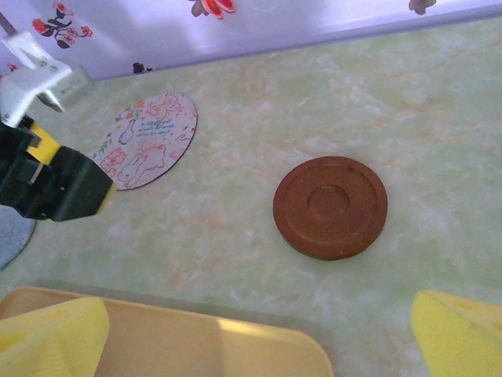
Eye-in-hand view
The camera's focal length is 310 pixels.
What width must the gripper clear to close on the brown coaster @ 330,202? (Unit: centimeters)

about 10.7 centimeters

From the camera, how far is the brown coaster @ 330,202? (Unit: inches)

about 11.8 inches

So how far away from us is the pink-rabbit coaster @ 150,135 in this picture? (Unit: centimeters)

about 45.2 centimeters

